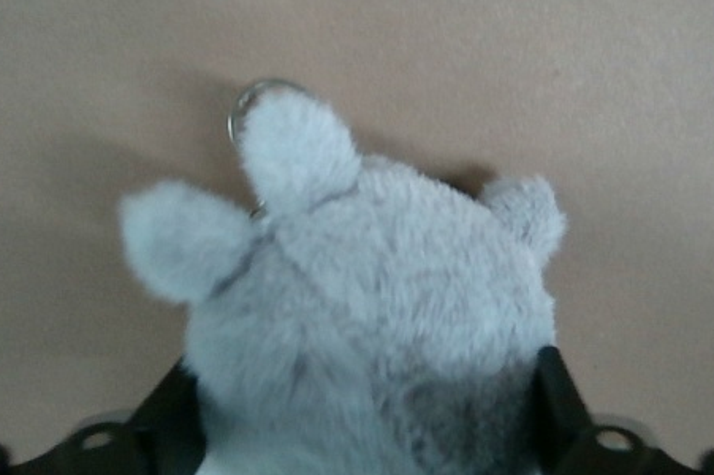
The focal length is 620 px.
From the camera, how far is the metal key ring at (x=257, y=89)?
6.4 in
